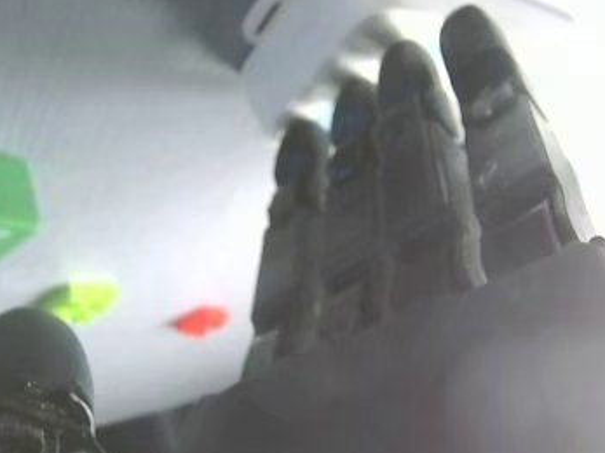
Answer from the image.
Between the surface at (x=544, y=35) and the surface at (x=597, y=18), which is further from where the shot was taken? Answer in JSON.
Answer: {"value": "surface at (x=597, y=18)"}
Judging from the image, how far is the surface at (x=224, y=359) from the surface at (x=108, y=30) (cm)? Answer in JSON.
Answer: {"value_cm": 49.5}
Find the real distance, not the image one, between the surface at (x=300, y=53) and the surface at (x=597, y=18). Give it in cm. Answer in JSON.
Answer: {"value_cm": 17.2}
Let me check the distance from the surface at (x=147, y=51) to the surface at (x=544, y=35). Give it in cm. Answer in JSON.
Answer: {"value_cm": 14.8}
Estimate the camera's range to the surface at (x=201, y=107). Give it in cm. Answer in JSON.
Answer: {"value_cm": 21.5}
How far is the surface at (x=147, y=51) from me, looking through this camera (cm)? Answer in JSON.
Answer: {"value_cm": 18.1}
